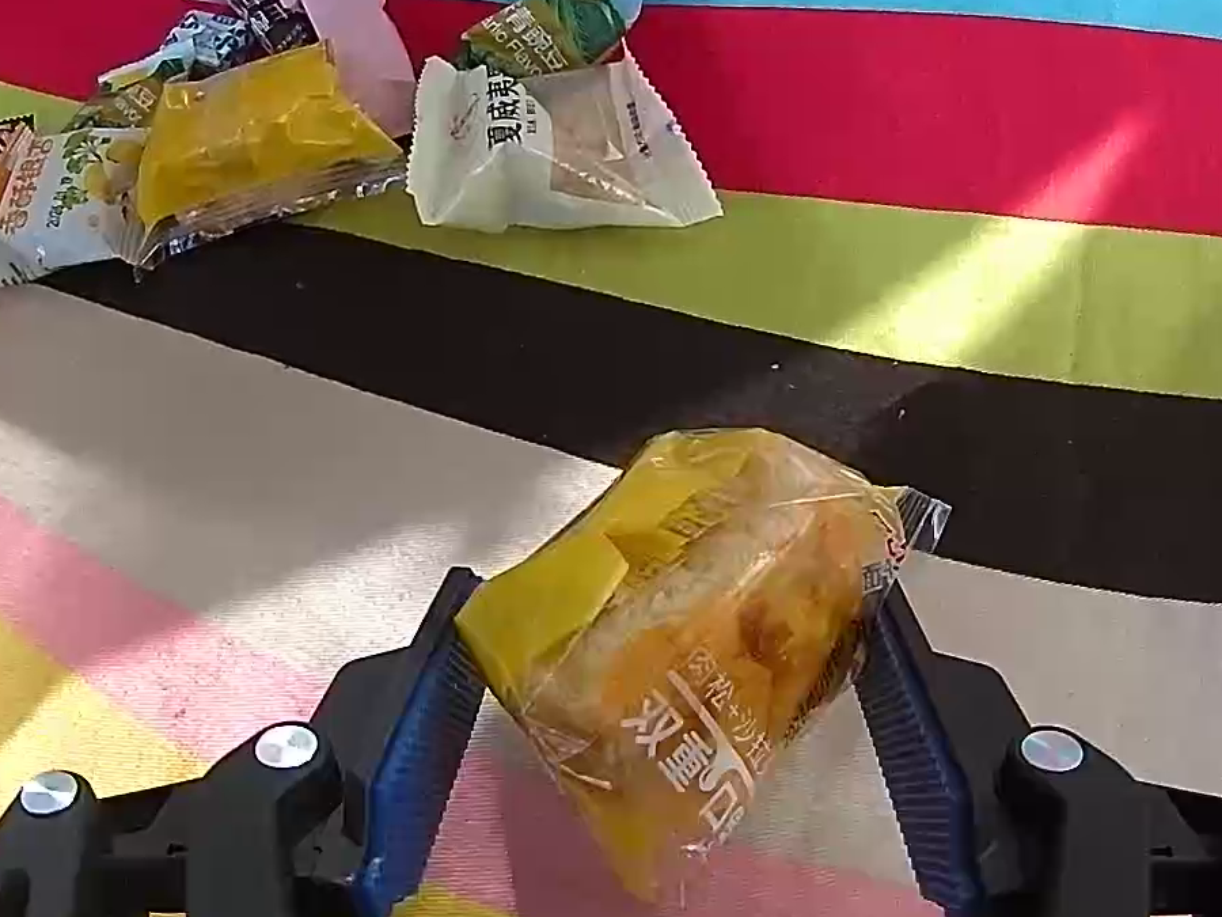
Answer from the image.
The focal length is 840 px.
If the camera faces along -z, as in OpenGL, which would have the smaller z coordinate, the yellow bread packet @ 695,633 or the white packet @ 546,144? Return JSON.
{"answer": "the white packet"}
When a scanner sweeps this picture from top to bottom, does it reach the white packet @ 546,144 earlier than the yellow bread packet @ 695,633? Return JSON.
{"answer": "yes"}
